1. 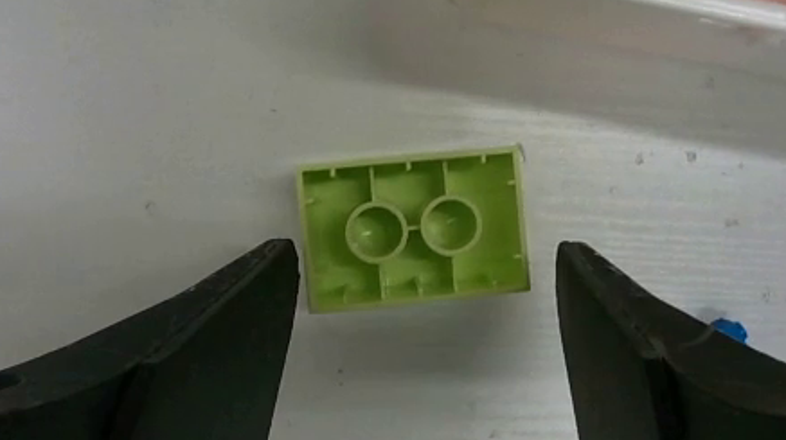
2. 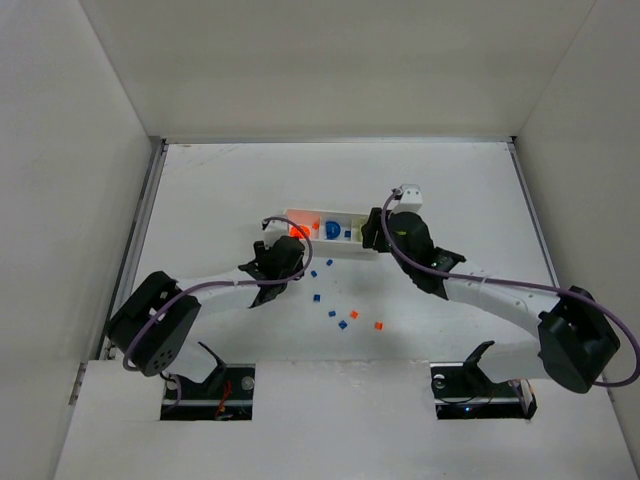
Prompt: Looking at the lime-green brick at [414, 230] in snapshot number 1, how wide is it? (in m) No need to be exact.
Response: 0.03 metres

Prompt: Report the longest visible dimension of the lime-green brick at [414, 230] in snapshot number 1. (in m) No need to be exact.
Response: 0.05 metres

